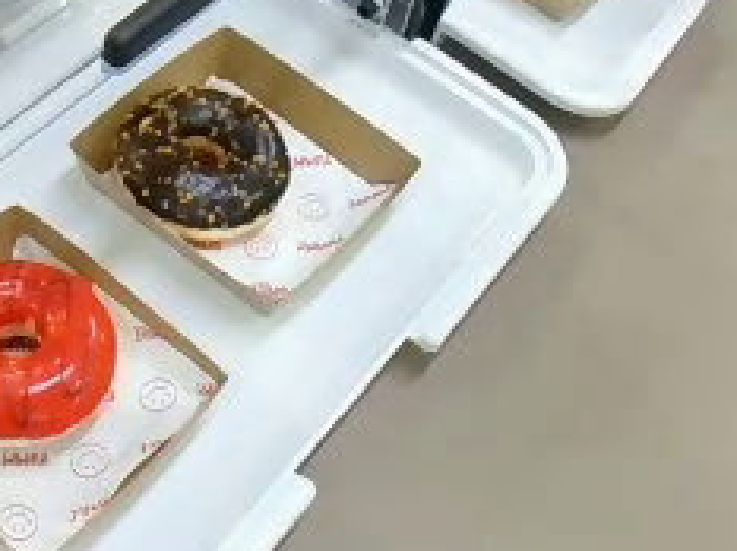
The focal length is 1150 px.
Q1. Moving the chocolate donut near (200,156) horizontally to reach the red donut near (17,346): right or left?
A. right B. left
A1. B.

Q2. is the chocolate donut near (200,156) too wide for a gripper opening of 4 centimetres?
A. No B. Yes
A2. B.

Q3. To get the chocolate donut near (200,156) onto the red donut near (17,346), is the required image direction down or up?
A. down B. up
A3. A.

